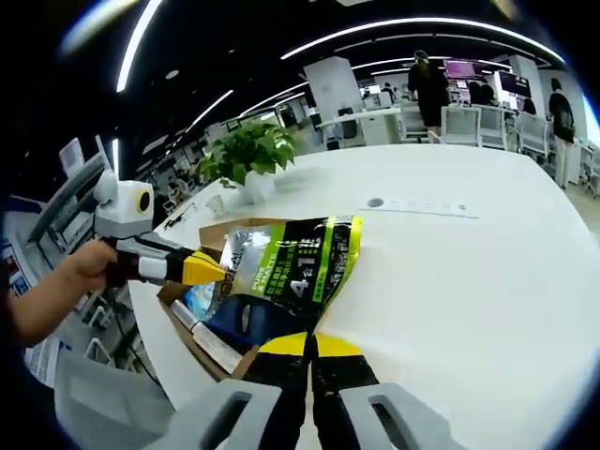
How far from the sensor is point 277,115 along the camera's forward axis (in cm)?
518.2

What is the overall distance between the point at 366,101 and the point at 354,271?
5646 mm

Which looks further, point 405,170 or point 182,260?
point 405,170

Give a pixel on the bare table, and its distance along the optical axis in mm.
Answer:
(469, 272), 229 mm

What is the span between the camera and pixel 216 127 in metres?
5.086

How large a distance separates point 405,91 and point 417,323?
22.101 feet

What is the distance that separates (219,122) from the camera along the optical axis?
16.559 feet

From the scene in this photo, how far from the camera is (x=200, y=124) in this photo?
4804 millimetres

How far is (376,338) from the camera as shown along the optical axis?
21.7 cm

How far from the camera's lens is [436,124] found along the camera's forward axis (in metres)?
1.764

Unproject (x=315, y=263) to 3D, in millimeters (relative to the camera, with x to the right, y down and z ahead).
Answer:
(5, 18, 152)

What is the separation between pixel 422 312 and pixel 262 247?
8.49 inches

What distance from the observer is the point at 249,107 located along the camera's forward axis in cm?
497.5

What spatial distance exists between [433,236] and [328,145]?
4015 millimetres

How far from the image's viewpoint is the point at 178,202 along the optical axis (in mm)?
4603

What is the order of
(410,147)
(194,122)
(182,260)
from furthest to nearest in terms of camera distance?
(194,122), (410,147), (182,260)

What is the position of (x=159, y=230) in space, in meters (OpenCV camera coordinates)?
(-1.077, -0.078, 1.136)

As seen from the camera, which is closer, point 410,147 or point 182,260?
point 182,260
